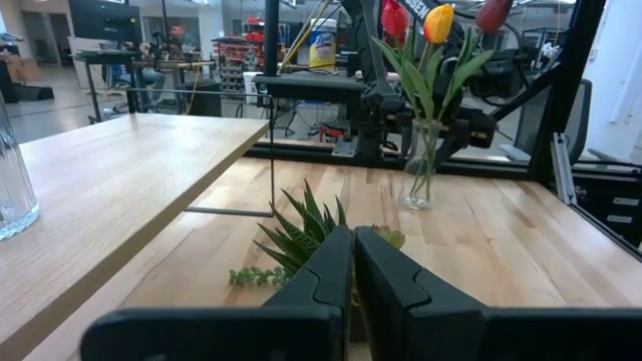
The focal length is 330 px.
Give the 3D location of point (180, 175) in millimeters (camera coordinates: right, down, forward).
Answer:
(-106, -6, 239)

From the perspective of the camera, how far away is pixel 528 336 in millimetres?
36

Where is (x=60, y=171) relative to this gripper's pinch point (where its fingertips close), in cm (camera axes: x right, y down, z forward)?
(-20.4, -2.8, 12.7)

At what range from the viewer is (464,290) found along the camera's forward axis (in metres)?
0.37

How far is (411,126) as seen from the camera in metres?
0.55

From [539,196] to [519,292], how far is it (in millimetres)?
359

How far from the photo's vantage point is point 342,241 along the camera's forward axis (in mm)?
91

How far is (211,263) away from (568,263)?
0.46 meters

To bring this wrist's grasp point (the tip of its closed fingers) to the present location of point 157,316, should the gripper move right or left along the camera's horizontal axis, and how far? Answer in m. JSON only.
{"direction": "left", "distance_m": 0.028}

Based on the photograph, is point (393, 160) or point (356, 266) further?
point (393, 160)

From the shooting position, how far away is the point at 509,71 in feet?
1.66

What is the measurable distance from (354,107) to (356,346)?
0.55 metres

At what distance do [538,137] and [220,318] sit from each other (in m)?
0.81

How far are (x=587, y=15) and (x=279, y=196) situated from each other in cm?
63.7

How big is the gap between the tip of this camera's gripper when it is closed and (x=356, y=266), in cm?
1.8

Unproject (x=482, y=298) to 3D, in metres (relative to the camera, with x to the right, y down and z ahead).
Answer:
(0.178, 0.129, 0.362)

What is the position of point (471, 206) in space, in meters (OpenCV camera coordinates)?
(0.271, 0.041, 0.591)

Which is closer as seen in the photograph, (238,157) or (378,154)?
(238,157)

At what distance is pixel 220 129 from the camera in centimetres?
37.2

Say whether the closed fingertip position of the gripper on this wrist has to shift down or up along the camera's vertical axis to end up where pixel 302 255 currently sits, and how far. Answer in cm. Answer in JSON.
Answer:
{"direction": "down", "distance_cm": 4.1}

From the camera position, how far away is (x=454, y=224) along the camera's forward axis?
1.734 ft

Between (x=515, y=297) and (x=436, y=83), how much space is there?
0.32 metres

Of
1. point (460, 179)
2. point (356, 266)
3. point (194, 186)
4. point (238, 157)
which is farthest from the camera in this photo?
point (460, 179)

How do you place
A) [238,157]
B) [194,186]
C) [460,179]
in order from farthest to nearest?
1. [460,179]
2. [238,157]
3. [194,186]

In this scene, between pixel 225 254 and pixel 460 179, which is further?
pixel 460 179

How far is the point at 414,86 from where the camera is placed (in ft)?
1.62

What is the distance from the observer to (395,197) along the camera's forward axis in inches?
24.40
